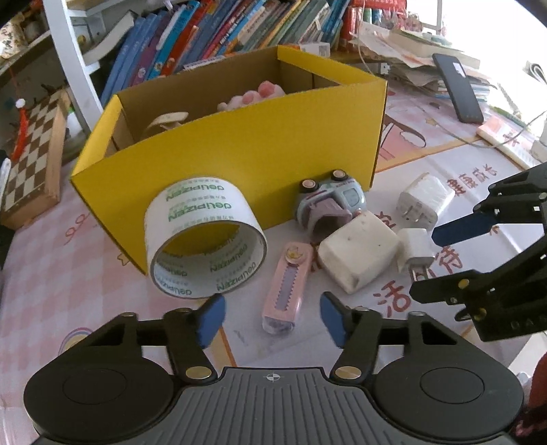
**Question:** For a viewer looking at a mirror reflection of this photo, which item sits on the right-hand side, the toy car or the black phone?
**Answer:** the toy car

**Question:** Keeping the white tape roll visible while masking the cream block charger near (359, 253), from which side of the image should a card slide in: right or left?
**Answer:** right

**Question:** In image pixel coordinates, with x growing rightward, does the toy car have a larger x value than the larger white charger near (427, 202)?
**Answer:** no

**Question:** To crop the black phone out of the photo while keeping the white tape roll, which edge should you trim from: top or bottom?
**Answer:** top

**Question:** Does the cream block charger near (359, 253) sit sideways between the black phone and the image's right edge?
**Answer:** no

